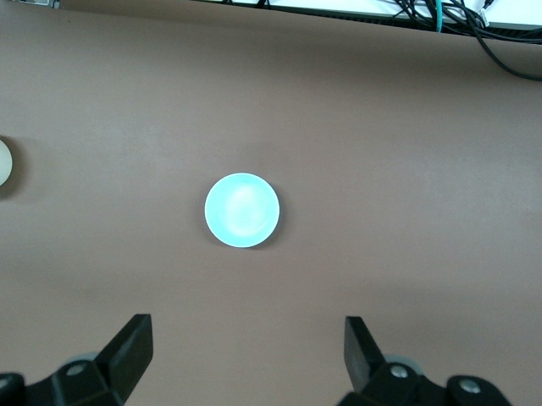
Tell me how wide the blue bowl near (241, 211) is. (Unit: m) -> 0.124 metres
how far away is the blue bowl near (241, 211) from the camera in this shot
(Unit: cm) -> 56.5 centimetres
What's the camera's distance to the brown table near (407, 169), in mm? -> 565 millimetres
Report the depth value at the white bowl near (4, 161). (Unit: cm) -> 56.4 centimetres
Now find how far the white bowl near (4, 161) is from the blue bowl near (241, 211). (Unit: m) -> 0.422 metres
